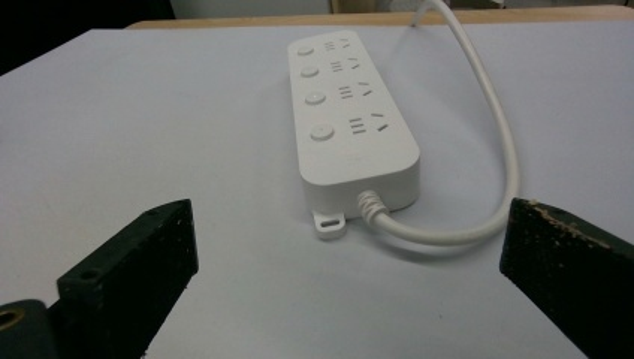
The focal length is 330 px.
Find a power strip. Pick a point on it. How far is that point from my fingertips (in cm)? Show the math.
Where the fingertips would meet: at (341, 204), depth ≈ 11.2 cm
Power strip: at (358, 147), depth ≈ 18.3 cm
Forward = object depth - fingertip depth = 18.3 - 11.2 = 7.1 cm
Right of the fingertips ≈ 1.5 cm
Down from the fingertips ≈ -2.7 cm
Total distance = √(forward² + right² + down²) = √(7.1² + 1.5² + (-2.7)²) = 7.7 cm
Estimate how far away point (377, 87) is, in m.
0.222
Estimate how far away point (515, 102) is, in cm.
23.5
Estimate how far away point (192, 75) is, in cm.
36.9
